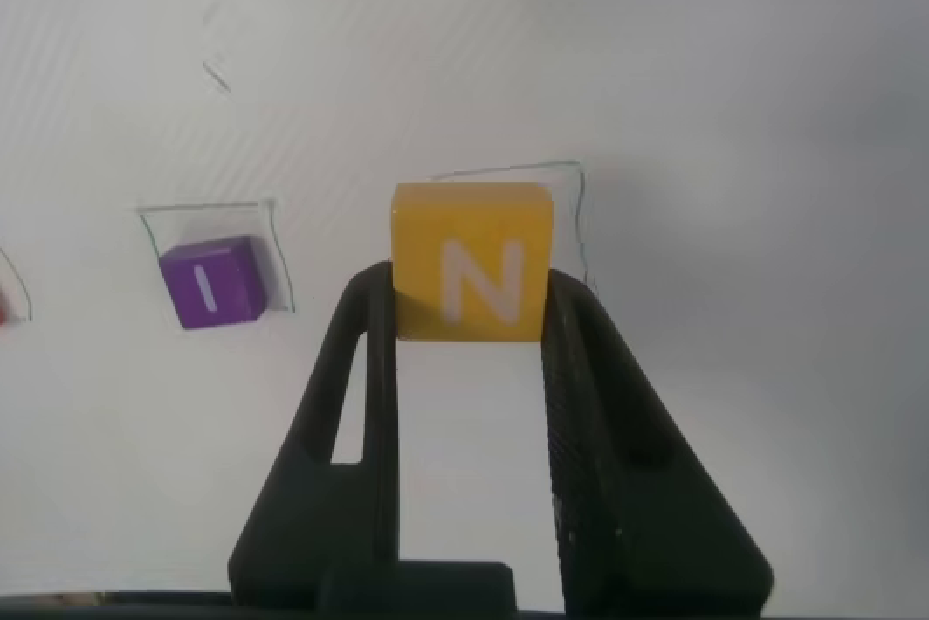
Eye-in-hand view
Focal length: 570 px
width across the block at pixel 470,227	3 centimetres.
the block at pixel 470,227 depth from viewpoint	11 centimetres.
